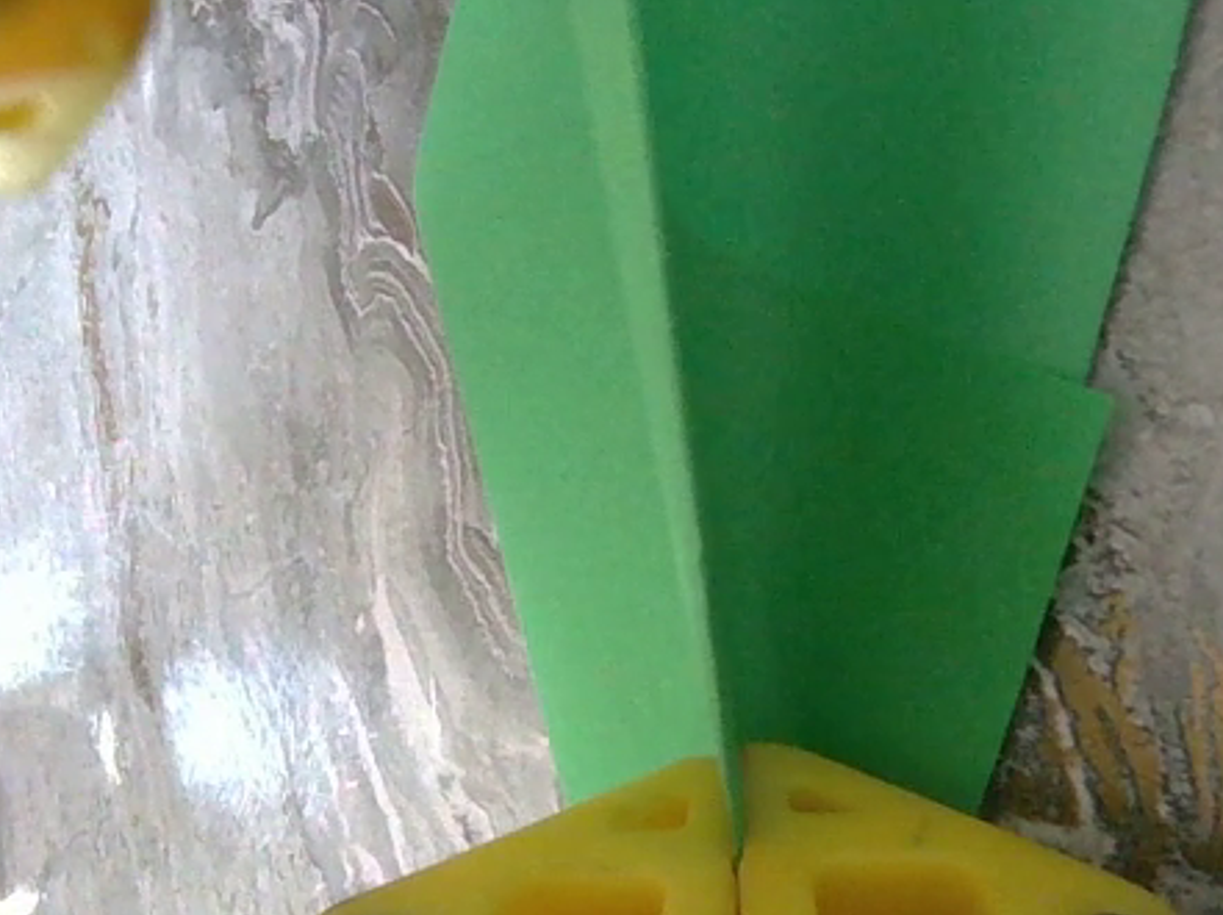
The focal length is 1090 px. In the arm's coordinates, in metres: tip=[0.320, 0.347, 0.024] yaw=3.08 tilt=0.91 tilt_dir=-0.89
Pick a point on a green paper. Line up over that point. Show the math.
Green paper: pixel (811, 54)
Spot straight below the gripper: (790, 793)
Offset right in the picture: about 0.010 m
Offset up in the picture: about 0.067 m
Picture right, in the arm's axes = (cos(yaw), sin(yaw)) = (cos(3.08), sin(3.08)) = (-0.998, 0.062)
Picture up, in the arm's axes = (-sin(yaw), cos(yaw)) = (-0.062, -0.998)
Move = offset right * picture right + offset up * picture up = 0.010 * (-0.998, 0.062) + 0.067 * (-0.062, -0.998) = (-0.014, -0.066) m
Target = tip + move = (0.320, 0.347) + (-0.014, -0.066) = (0.306, 0.281) m
Distance to move = sqrt((-0.014)^2 + (-0.066)^2) = 0.067 m
Lined up before moving (within 0.02 m)? 0.067 >= 0.02, so no
